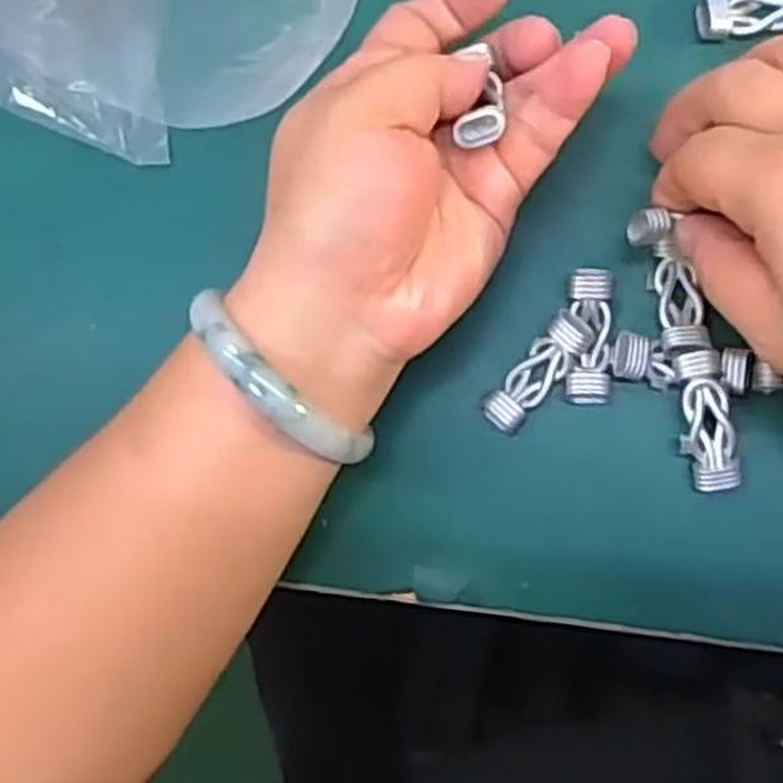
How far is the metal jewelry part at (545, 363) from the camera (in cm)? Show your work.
Edge pixels: (583, 319), (492, 425)
Physical size ≈ 4.7 cm
Size in pixels = √((583 - 492)² + (425 - 319)²) = 140 px
Focal length ≈ 910 px
Depth = focal length · physical size / size in pixels = 910 · 4.7 / 140 = 30.6 cm
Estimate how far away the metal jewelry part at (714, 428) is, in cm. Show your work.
Edge pixels: (700, 377), (715, 492)
Physical size ≈ 3.8 cm
Size in pixels = √((715 - 700)² + (492 - 377)²) = 116 px
Depth = focal length · physical size / size in pixels = 910 · 3.8 / 116 = 29.8 cm
